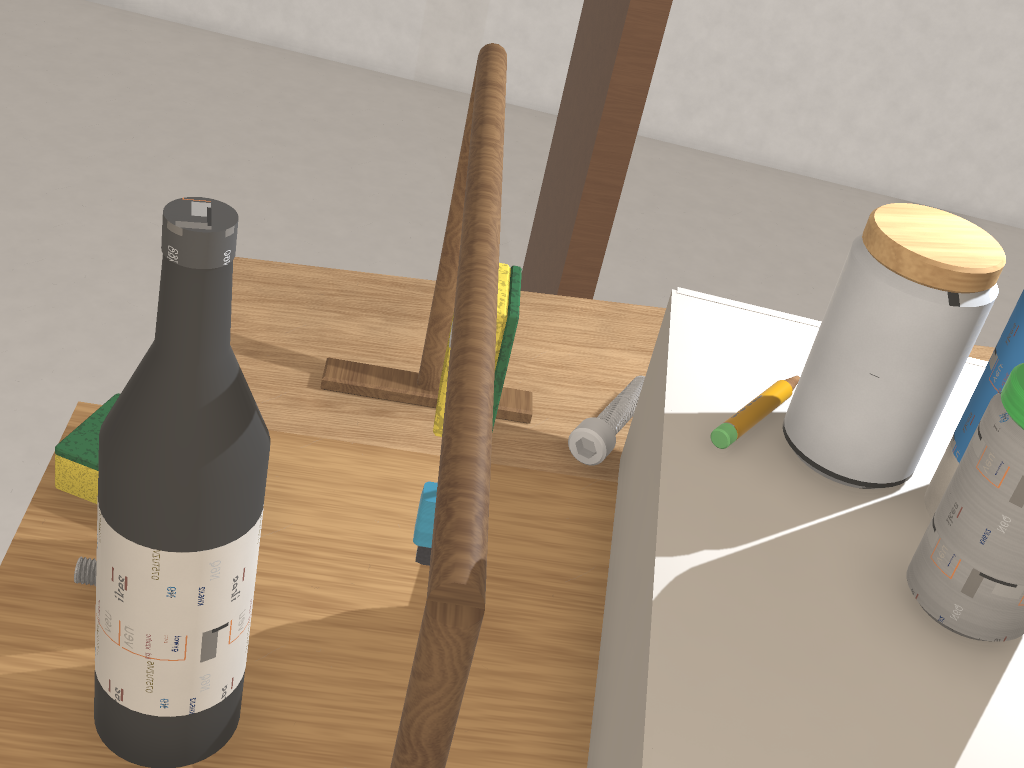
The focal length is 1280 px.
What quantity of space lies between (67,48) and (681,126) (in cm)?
174.3

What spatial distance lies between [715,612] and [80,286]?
85.99 inches

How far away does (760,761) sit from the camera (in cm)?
54.2

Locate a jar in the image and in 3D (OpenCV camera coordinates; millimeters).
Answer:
(892, 344), at (199, -21, 666)

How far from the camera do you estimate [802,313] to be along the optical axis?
10.034 ft

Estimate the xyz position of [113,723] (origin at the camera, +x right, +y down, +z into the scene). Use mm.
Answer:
(-201, 172, 645)

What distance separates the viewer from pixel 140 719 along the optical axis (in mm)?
634

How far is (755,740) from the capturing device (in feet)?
1.81

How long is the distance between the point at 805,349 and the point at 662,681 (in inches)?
13.36

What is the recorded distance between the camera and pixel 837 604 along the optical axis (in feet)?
2.09

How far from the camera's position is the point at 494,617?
31.15 inches

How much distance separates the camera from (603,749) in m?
0.66

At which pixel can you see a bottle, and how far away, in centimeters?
(180, 513), 55.9 centimeters

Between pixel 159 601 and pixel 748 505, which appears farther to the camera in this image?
pixel 748 505

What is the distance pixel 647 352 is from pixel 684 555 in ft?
1.52

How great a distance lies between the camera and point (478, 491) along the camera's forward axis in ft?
1.46

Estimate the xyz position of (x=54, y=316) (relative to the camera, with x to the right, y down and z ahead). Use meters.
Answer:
(-0.878, -0.130, 2.449)

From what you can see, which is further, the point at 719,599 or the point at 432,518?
the point at 719,599

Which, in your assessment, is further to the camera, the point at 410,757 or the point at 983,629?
the point at 983,629
